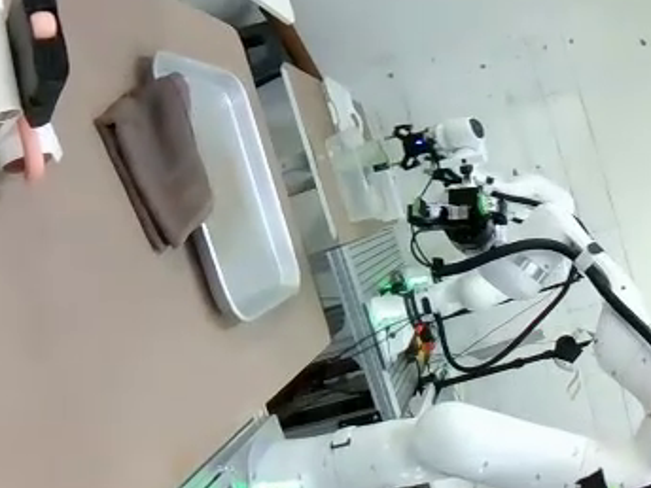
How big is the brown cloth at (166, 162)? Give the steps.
Real span ≈ 17.2 cm
Opposite edges: (134, 91), (196, 227)
Apparent span = √((196 - 134)² + (227 - 91)²) = 149 px
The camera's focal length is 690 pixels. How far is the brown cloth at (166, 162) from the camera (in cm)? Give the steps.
Depth = focal length × real span / apparent span = 690 × 17.2 / 149 = 79.7 cm
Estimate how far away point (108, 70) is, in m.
0.73
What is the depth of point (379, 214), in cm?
244.6
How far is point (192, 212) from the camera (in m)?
0.77
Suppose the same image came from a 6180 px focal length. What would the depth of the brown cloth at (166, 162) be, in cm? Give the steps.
Depth = focal length × real span / apparent span = 6180 × 17.2 / 149 = 713.4 cm
